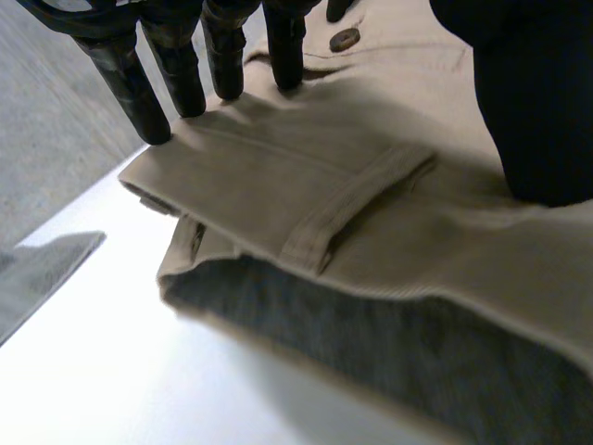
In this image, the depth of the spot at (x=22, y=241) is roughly 50.7 cm.
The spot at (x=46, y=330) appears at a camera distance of 24.0 cm.
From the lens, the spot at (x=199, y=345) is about 16.0 cm away.
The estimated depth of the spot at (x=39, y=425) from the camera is 17.1 cm.
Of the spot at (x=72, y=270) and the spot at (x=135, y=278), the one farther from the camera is the spot at (x=72, y=270).
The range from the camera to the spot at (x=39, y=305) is 27.3 cm.
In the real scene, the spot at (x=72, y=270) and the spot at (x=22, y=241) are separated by 29.7 cm, point to point.
